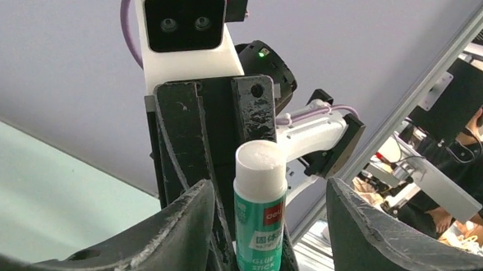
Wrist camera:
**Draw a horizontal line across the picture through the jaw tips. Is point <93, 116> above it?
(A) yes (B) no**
A

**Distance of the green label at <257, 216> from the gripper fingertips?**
1.8 centimeters

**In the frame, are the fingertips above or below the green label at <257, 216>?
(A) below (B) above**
B

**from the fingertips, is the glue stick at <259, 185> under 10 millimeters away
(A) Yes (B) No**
B

